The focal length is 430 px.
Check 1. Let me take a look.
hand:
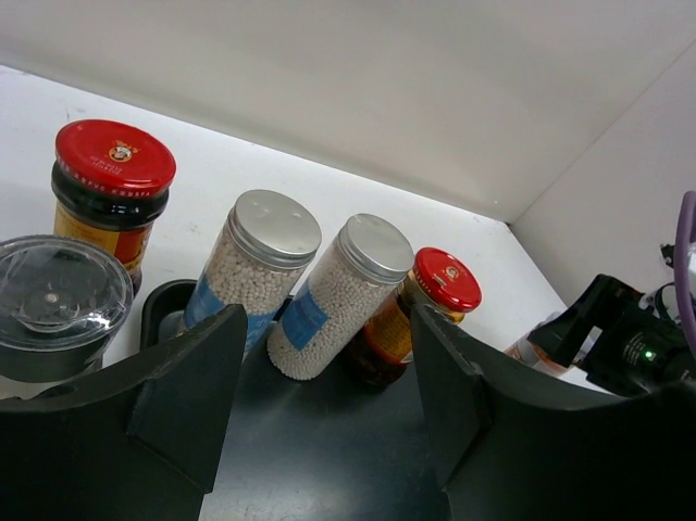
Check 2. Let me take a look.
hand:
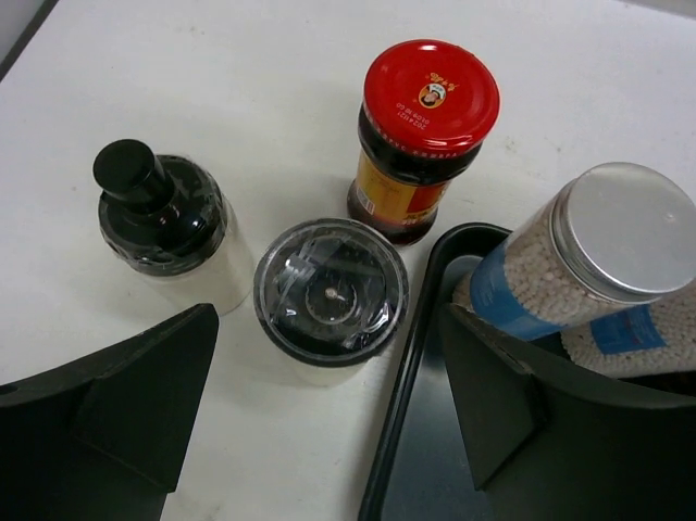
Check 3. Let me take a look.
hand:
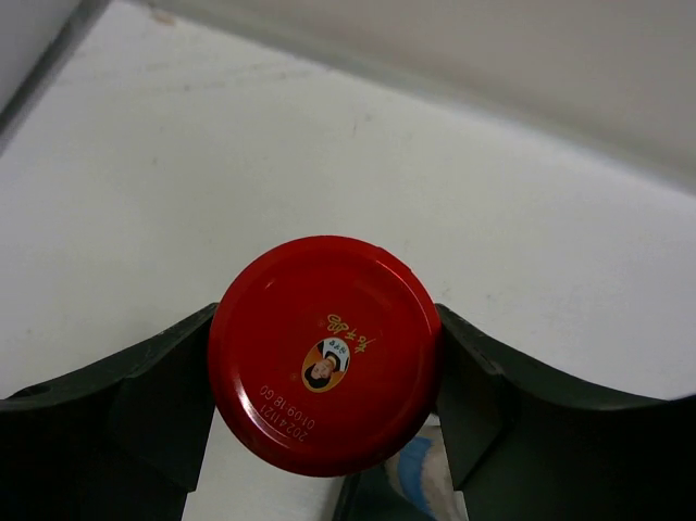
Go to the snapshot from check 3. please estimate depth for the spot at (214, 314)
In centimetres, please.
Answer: 13.0
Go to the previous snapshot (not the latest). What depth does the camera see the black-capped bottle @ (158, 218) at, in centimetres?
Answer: 18.8
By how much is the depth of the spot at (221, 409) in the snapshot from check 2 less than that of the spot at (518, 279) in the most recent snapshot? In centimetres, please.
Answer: 13.5
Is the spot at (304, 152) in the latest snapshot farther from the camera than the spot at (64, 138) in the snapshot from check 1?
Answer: yes
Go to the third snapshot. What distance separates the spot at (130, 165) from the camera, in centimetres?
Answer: 39.1
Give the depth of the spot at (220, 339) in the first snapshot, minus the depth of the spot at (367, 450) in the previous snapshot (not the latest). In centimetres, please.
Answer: -14.9
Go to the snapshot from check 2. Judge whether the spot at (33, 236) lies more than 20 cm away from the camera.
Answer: yes
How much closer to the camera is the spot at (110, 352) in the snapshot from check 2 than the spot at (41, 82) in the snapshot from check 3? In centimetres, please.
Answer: 31.0
